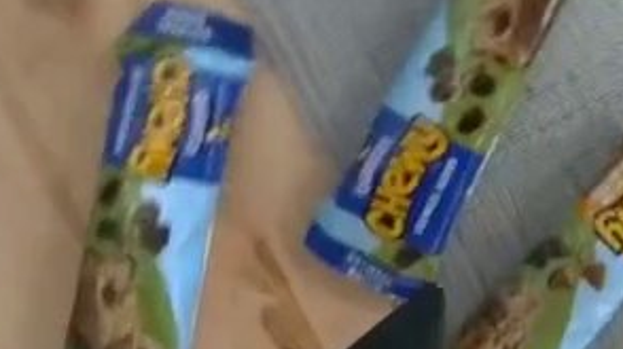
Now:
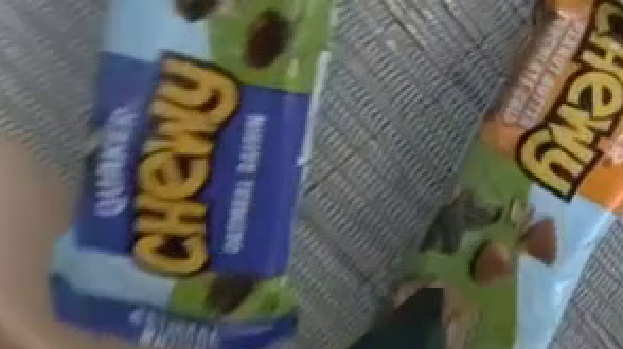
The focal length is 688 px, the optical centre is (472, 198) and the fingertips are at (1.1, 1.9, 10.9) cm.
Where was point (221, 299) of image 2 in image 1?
[402, 259]
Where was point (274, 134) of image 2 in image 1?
[459, 172]
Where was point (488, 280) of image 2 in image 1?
[557, 289]
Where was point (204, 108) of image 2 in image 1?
[428, 148]
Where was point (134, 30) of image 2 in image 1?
[403, 100]
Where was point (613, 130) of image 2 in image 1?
out of view
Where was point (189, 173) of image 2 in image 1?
[409, 181]
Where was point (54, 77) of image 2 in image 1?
[349, 116]
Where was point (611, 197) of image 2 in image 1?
out of view
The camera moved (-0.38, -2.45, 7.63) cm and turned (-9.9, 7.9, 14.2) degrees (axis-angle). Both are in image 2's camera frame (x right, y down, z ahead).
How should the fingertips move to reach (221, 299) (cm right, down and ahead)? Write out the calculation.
Same point in image 1: (402, 259)
Lens distortion: small
Without the rotation = (402, 259) rotated by (9.9, -7.9, -14.2) degrees = (308, 168)
Shift in y = 168 - 299 = -131 px
Pixels from centre = 168 - 198 = -30 px
Depth = (focal length × move down - pixels from centre × move ahead) / shift = (688 × (-2.45) - (-30) × 7.63) / (-131) = (-1685.6 - (-228.9)) / (-131) = -1456.7 / (-131) = 11.1 cm
Right of the camera = (x - centre x) × depth / focal length = (221 - 472) × 11.1 / 688 = -4.0 cm
Down from the camera = (y - centre y) × depth / focal length = (299 - 198) × 11.1 / 688 = 1.6 cm
Offset = (right, down, depth) - fingertips = (-4.0, 1.6, 11.1) - (1.1, 1.9, 10.9) = (-5.1, -0.3, 0.2) cm
Would the fingertips close on that exact spot? no
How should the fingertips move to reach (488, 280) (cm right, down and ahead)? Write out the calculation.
Same point in image 1: (557, 289)
Lens distortion: small
Without the rotation = (557, 289) rotated by (9.9, -7.9, -14.2) degrees = (467, 159)
Shift in y = 159 - 280 = -121 px
Pixels from centre = 159 - 198 = -39 px
Depth = (focal length × move down - pixels from centre × move ahead) / shift = (688 × (-2.45) - (-39) × 7.63) / (-121) = (-1685.6 - (-297.57)) / (-121) = -1388.03 / (-121) = 11.5 cm
Right of the camera = (x - centre x) × depth / focal length = (488 - 472) × 11.5 / 688 = 0.3 cm
Down from the camera = (y - centre y) × depth / focal length = (280 - 198) × 11.5 / 688 = 1.4 cm
Offset = (right, down, depth) - fingertips = (0.3, 1.4, 11.5) - (1.1, 1.9, 10.9) = (-0.8, -0.5, 0.6) cm
Would the fingertips close on that exact spot? maybe
